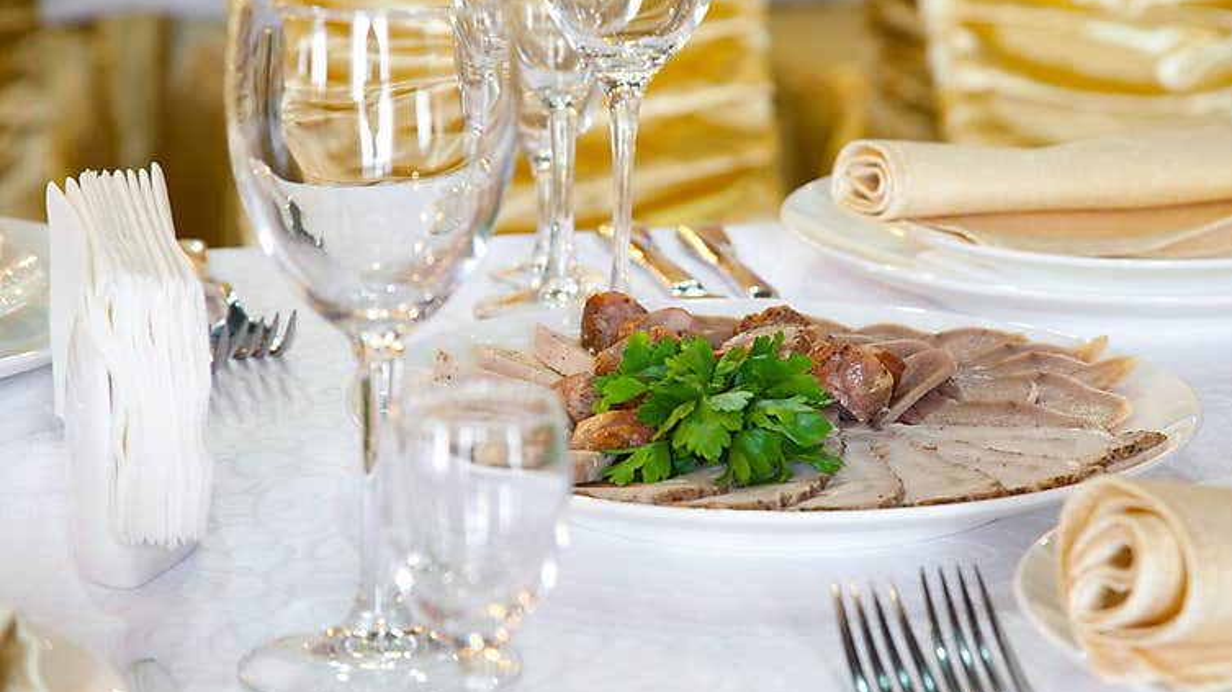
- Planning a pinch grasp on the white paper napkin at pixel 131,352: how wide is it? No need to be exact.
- It's about 4 cm across.
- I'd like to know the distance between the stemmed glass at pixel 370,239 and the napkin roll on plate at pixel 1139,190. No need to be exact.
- approx 49 cm
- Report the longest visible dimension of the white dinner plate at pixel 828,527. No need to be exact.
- Best guess, 24 cm.
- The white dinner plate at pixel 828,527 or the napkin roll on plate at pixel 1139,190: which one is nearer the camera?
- It looks like the white dinner plate is nearer.
